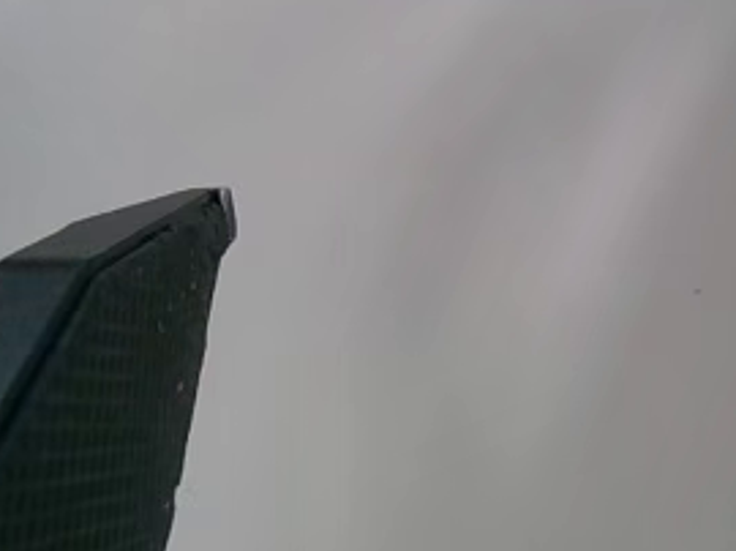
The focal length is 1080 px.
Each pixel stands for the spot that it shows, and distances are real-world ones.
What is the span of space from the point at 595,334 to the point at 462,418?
0.086 ft

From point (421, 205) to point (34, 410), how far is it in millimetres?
134

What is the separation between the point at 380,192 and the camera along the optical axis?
0.200m

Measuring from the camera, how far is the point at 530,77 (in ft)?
0.683

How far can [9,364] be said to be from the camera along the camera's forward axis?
0.230 feet

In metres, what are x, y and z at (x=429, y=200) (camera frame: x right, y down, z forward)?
(0.011, -0.014, 0.198)

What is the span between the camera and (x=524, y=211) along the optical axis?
0.193 m

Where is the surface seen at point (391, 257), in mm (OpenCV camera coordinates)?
(4, -3, 193)

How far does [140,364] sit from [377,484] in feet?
0.310

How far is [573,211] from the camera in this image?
19.2cm

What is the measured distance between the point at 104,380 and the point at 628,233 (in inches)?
5.02

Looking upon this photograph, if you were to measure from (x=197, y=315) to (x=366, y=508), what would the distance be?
3.22 inches

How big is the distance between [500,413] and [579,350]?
0.017 m

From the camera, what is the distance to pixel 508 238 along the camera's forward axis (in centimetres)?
19.1

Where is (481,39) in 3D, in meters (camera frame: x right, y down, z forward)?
(0.023, -0.048, 0.215)

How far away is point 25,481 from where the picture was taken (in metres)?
0.068

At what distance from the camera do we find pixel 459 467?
0.172 meters

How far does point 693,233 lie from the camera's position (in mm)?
185
